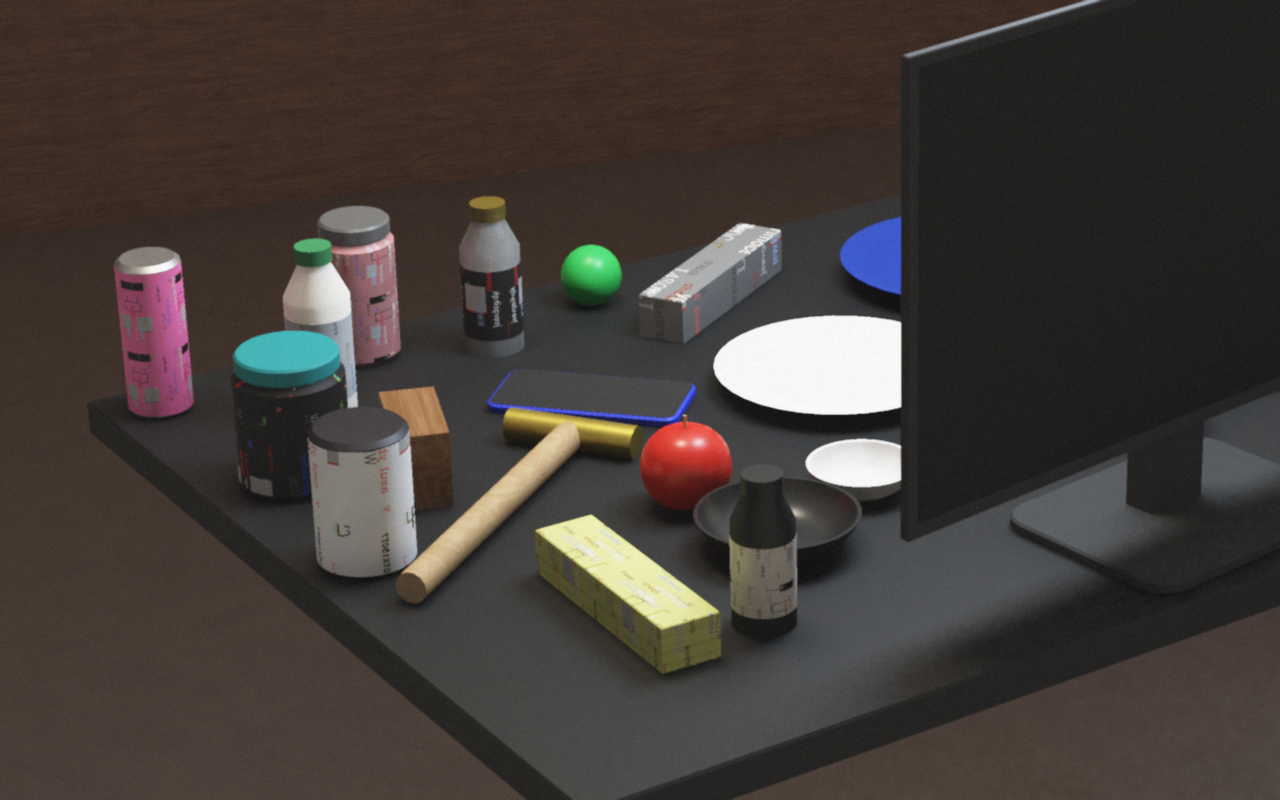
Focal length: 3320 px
Relative to the camera, point (x=733, y=402) sits at a depth of 2.71 meters.
The actual distance between the jar at (x=366, y=278) and the bottle at (x=763, y=556) is close to 0.59 meters.
A string stretched from the can at (x=362, y=493) to point (x=733, y=402) would measure 0.42 meters.
Along the camera's viewing axis, the bottle at (x=763, y=556) is 2.31 meters out.
The range from the camera to the can at (x=362, y=493) is 2.40 meters.
The actual distance between point (x=1038, y=375) and point (x=891, y=269) is close to 0.63 meters.
